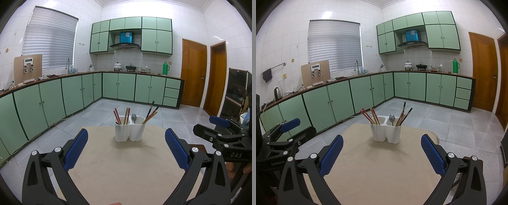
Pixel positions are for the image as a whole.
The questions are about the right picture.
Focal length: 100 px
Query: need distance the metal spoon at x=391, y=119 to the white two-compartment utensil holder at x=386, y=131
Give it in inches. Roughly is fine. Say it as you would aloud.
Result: three inches
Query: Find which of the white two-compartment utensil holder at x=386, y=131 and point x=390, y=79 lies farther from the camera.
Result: point x=390, y=79
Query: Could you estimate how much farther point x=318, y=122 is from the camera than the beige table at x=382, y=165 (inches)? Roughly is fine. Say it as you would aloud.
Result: thirty-nine inches
